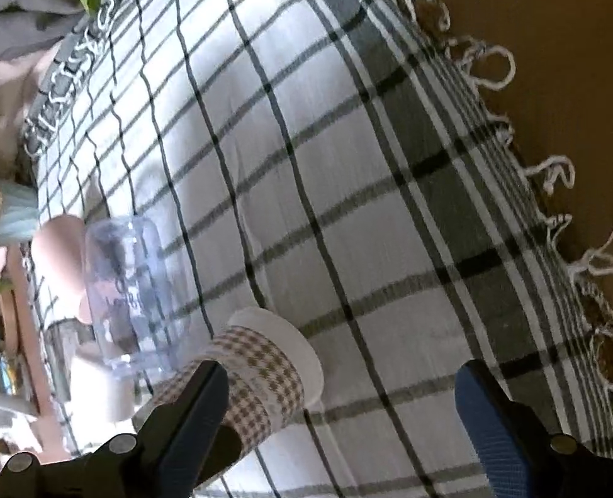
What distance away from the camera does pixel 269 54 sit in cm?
25.5

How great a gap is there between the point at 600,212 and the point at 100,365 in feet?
1.259

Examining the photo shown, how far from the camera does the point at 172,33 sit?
1.086 feet

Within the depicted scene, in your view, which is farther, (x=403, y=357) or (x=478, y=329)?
(x=403, y=357)

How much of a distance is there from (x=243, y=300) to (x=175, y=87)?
20.7 centimetres

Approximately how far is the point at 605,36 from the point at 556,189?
0.095 m

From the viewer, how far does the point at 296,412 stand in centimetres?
21.2

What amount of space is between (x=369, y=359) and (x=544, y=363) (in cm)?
9.4

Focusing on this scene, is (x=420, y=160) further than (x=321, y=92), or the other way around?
(x=321, y=92)

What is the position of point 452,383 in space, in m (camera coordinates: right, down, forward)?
(0.074, 0.069, 0.179)

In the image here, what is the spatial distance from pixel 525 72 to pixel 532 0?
5.0 centimetres

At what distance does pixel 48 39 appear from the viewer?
15.54 inches

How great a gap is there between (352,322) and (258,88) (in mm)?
172

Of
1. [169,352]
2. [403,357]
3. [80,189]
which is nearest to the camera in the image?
[403,357]

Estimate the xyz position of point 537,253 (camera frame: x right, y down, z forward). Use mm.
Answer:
(106, 1, 156)

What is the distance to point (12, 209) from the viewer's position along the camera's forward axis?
1.653ft

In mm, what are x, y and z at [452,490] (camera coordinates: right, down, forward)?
(79, 134, 174)

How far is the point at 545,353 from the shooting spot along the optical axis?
0.153 meters

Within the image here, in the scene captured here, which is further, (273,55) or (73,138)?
(73,138)

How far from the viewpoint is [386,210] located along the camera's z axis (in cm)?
20.2

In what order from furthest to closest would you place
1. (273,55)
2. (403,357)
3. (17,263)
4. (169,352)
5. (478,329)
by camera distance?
1. (17,263)
2. (169,352)
3. (273,55)
4. (403,357)
5. (478,329)

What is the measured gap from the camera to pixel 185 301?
298 millimetres

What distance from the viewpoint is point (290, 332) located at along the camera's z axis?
21.8 centimetres
